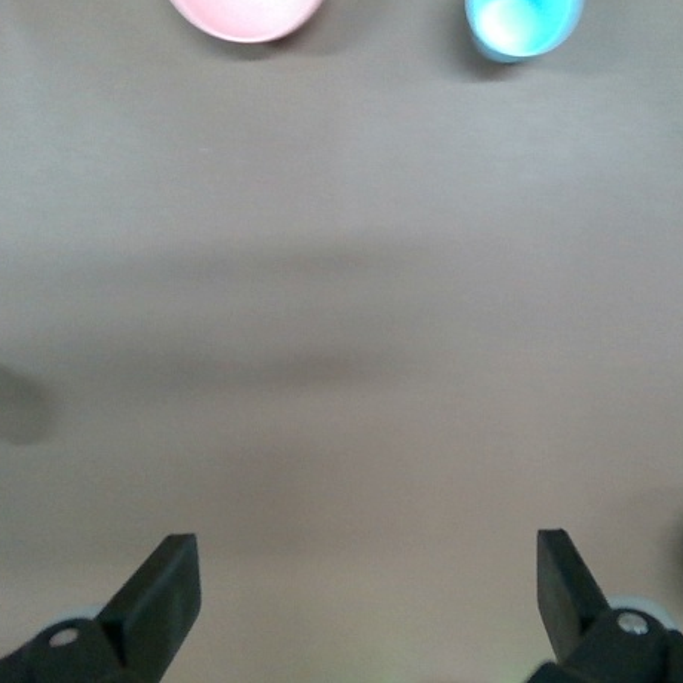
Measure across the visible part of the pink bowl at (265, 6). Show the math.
Physical size ≈ 11.4 cm
Opposite edges: (174, 6), (318, 6)
Size in pixels = 318 - 174 = 144 px
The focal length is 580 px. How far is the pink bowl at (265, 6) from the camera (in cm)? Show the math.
Distance from the camera = focal length × physical size / size in pixels = 580 × 11.4 / 144 = 45.9 cm
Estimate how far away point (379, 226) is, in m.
0.531
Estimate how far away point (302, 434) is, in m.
0.587
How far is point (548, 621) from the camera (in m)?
0.138
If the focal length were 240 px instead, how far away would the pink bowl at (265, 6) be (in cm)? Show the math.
Distance from the camera = focal length × physical size / size in pixels = 240 × 11.4 / 144 = 19.0 cm
